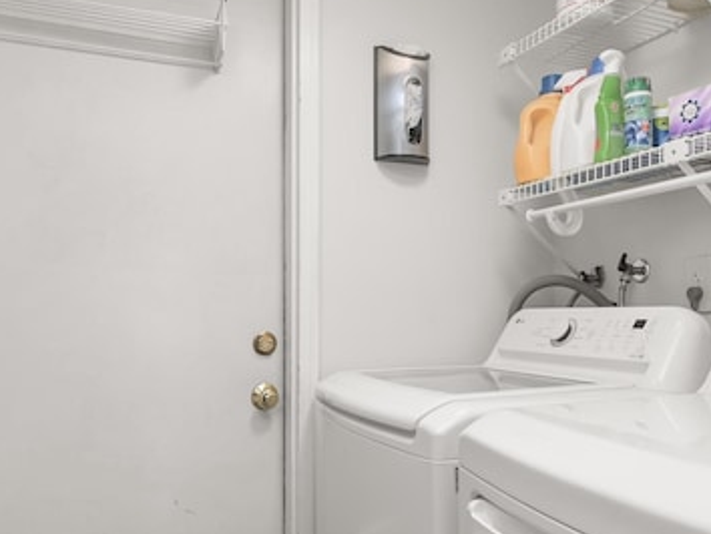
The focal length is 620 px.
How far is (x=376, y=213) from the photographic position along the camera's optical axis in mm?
1977

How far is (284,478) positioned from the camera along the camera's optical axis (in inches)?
74.8

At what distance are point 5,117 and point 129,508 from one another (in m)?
1.11

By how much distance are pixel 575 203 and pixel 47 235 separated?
1.44 m

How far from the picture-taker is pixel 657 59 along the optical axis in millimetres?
1874

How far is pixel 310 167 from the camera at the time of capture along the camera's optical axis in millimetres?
1889

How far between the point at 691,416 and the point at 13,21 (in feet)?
6.11

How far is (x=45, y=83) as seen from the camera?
175 centimetres

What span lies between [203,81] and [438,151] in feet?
2.51

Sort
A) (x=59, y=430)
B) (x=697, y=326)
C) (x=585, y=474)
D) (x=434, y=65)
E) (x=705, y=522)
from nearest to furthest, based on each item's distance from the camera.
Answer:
(x=705, y=522), (x=585, y=474), (x=697, y=326), (x=59, y=430), (x=434, y=65)

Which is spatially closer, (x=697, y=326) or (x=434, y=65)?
(x=697, y=326)

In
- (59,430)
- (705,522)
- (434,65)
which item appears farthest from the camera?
(434,65)

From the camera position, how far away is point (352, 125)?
6.45 ft

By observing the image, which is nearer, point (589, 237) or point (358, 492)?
point (358, 492)

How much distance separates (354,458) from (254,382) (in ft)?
1.79

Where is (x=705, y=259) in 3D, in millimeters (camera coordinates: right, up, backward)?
(972, 18, -1662)

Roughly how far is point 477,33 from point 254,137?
33.9 inches

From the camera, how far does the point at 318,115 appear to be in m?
1.91

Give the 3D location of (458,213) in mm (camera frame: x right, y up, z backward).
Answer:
(353, 177, -2083)

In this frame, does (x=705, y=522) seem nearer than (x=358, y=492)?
Yes

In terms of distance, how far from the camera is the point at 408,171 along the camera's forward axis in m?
2.03

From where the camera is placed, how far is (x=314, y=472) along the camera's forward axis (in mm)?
1860

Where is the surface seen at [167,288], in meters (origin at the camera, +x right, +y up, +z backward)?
(-0.54, -0.06, -1.82)
